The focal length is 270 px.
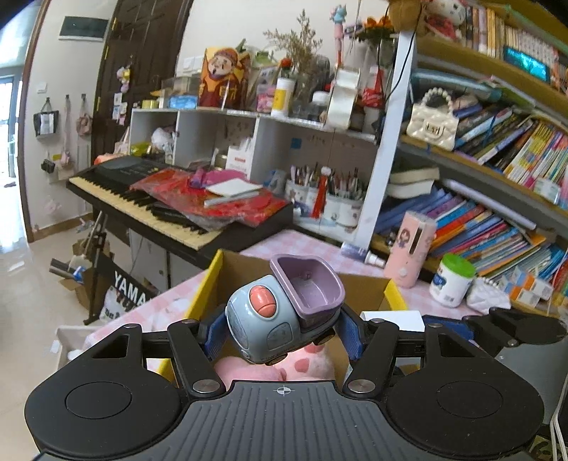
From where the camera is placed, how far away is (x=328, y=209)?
0.868 metres

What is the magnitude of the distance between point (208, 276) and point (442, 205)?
2.059 ft

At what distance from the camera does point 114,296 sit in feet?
3.492

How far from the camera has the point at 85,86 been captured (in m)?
1.457

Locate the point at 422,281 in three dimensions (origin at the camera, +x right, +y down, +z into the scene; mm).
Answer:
(351, 94, 613)

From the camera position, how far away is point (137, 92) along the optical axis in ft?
4.381

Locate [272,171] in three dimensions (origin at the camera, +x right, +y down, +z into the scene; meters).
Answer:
(-0.044, -0.243, 0.863)

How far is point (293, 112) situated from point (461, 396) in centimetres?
85.0

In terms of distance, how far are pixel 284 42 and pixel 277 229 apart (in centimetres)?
61.1

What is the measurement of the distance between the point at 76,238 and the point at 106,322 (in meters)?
1.193

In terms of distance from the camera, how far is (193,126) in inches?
38.88

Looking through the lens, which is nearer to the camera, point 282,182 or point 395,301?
point 395,301

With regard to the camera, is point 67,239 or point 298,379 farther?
point 67,239

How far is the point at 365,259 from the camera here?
2.075 ft

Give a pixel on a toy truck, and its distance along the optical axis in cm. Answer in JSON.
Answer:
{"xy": [284, 309], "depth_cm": 10.9}

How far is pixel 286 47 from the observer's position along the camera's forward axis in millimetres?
681

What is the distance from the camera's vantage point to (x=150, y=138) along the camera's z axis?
1154 millimetres
